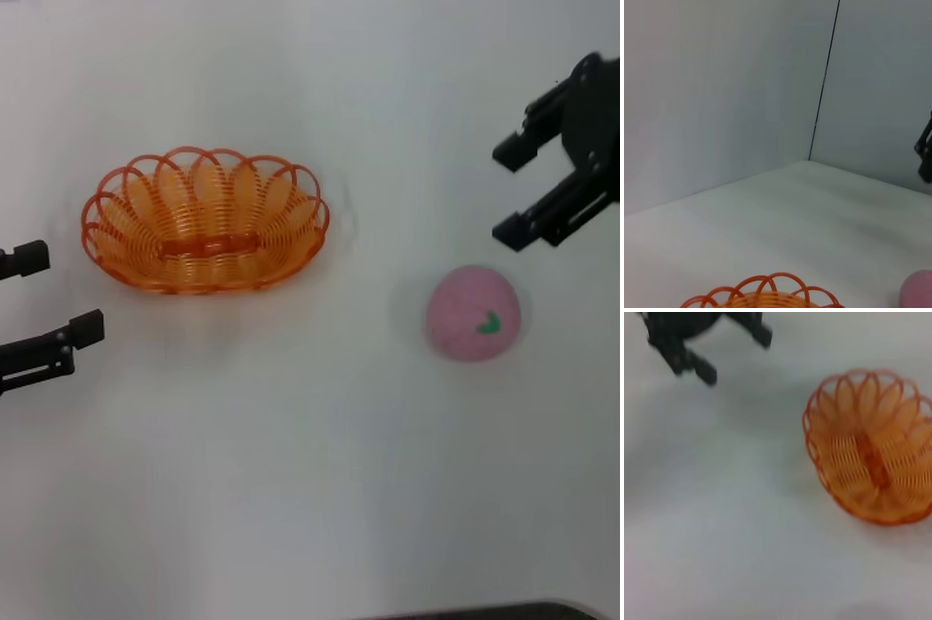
1. Compare the spot at pixel (839, 155) with the peach @ (931, 296): which one is closer to the camera? Format: JSON
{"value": "peach @ (931, 296)"}
2. How far does the spot at pixel (629, 101) lie from the point of view of this shot in cm? Format: JSON
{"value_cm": 49.2}
3. How much distance lies between the peach @ (931, 296) and the spot at pixel (841, 191), point to point in cm? Format: JSON
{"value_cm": 38.3}
